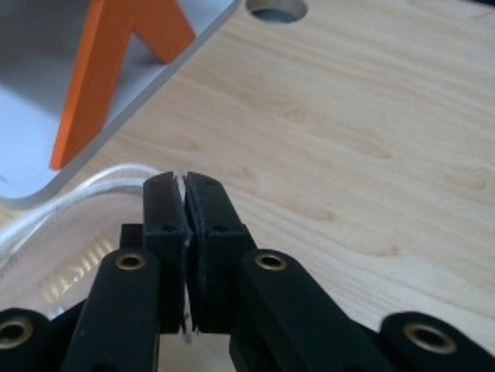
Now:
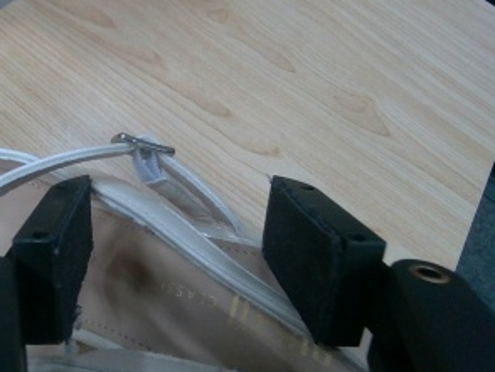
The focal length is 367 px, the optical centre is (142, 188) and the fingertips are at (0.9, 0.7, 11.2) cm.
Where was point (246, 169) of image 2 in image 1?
[366, 275]
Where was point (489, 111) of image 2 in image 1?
out of view
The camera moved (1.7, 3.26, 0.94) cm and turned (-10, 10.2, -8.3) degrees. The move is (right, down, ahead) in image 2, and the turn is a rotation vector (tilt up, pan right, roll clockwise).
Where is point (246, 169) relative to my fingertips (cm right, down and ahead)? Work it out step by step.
Same point in image 1: (366, 275)
Lens distortion: small
With the camera's turn undone = (366, 275) rotated by (10, -10.2, 8.3) degrees = (271, 229)
Disparity in y = 229 - 169 = 60 px
Pixels from centre = 229 - 188 = 41 px
Depth = (focal length × move down - pixels from centre × move ahead) / disparity = (367 × 3.26 - 41 × 0.94) / 60 = (1196.42 - 38.54) / 60 = 1157.88 / 60 = 19.3 cm
Right of the camera = (x - centre x) × depth / focal length = (246 - 142) × 19.3 / 367 = 5.5 cm
Down from the camera = (y - centre y) × depth / focal length = (169 - 188) × 19.3 / 367 = -1.0 cm
Offset = (right, down, depth) - fingertips = (5.5, -1.0, 19.3) - (0.9, 0.7, 11.2) = (4.6, -1.7, 8.1) cm
Between the fingers? no
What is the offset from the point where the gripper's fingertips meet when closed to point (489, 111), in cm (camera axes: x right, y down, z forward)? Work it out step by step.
Same point in image 1: out of view, so can't triangulate
Estimated depth ≈ 24.1 cm
Right of the camera = (x - centre x) × depth / focal length = (489 - 142) × 24.1 / 367 = 22.8 cm
Down from the camera = (y - centre y) × depth / focal length = (111 - 188) × 24.1 / 367 = -5.1 cm
Offset = (right, down, depth) - fingertips = (22.8, -5.1, 24.1) - (0.9, 0.7, 11.2) = (21.9, -5.8, 12.9) cm
Between the fingers? no
